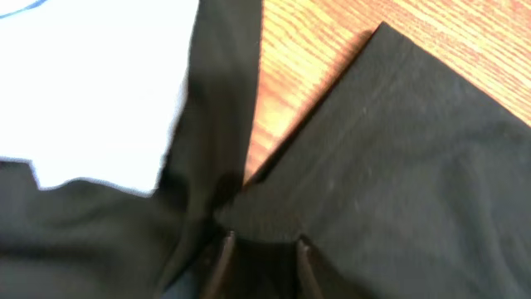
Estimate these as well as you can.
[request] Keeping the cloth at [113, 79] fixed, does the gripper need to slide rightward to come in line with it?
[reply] No
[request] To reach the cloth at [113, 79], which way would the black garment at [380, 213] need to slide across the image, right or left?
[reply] Left
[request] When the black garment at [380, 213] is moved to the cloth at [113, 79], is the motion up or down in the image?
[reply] Up
